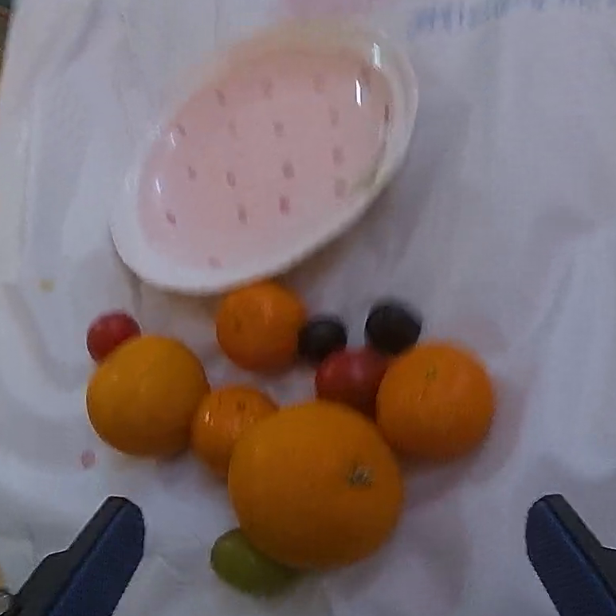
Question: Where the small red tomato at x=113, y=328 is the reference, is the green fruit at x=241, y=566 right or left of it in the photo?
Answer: right

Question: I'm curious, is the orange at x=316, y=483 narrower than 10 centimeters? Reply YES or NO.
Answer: YES

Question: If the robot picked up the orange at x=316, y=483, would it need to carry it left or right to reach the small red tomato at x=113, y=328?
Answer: left

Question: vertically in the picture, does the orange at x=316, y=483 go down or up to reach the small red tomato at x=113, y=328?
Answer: up

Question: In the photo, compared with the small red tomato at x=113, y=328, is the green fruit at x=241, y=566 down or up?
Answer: down

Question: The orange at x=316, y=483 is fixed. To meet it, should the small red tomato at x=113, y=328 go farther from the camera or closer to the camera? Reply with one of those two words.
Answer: closer

